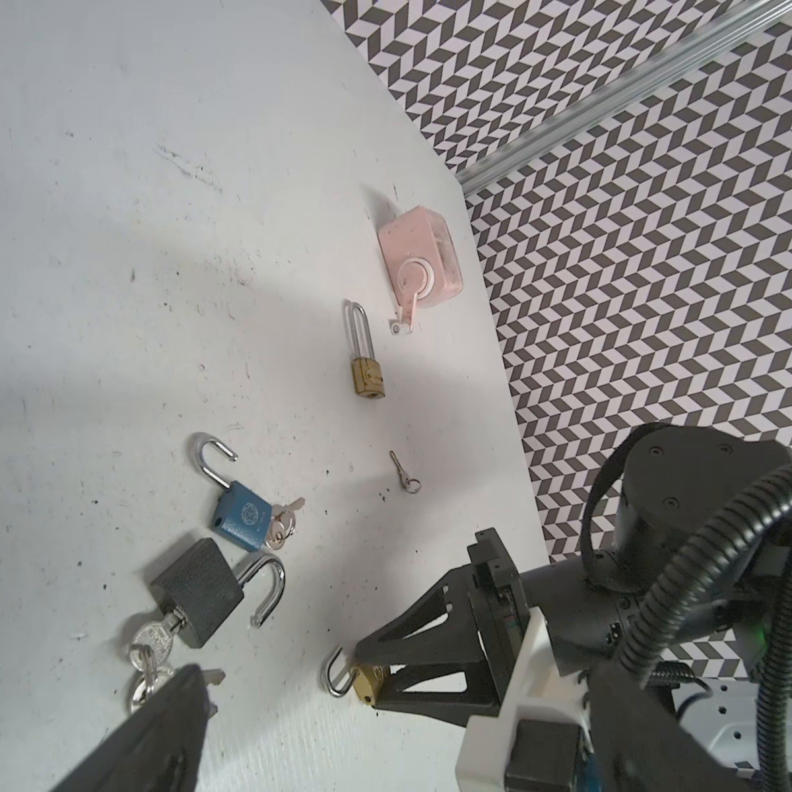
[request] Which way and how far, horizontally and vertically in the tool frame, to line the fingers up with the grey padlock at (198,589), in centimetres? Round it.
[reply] 8 cm left, 5 cm down
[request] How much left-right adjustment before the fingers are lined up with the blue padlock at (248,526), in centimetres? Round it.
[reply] 7 cm left
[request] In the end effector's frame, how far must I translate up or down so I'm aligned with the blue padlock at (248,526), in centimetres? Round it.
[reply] 5 cm down
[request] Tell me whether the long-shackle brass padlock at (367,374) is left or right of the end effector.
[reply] left
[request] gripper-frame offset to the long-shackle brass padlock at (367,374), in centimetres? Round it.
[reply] 1 cm left, 3 cm down, 26 cm forward
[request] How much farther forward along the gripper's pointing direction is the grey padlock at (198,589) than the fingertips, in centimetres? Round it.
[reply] roughly 8 cm
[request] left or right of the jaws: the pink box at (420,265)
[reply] right
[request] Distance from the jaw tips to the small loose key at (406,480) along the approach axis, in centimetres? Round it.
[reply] roughly 26 cm
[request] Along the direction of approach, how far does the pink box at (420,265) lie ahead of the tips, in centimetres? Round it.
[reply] roughly 38 cm
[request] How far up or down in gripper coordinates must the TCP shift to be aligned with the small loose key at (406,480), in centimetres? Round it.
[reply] 11 cm down
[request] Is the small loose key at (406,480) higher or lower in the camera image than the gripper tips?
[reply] higher
